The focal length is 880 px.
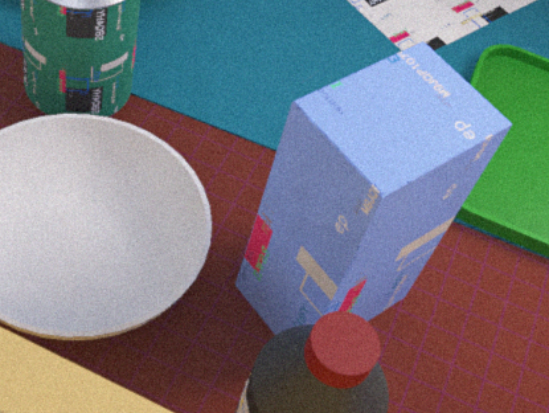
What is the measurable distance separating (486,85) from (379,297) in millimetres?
249

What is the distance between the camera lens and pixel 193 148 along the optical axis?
607 mm

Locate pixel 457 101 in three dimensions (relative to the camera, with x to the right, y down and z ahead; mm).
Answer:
(89, -52, 438)

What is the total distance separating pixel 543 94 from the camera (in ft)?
2.306

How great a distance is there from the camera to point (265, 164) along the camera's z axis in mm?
612

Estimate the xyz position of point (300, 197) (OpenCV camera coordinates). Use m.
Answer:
(0.013, -0.004, 0.446)

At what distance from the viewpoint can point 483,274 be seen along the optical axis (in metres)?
0.593

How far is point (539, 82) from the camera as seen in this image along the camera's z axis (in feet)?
2.330

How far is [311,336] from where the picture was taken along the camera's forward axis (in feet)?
1.217

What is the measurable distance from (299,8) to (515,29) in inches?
7.30

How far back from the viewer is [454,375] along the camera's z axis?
0.543 metres

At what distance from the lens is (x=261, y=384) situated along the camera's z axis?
0.397 metres

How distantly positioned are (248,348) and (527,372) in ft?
0.576
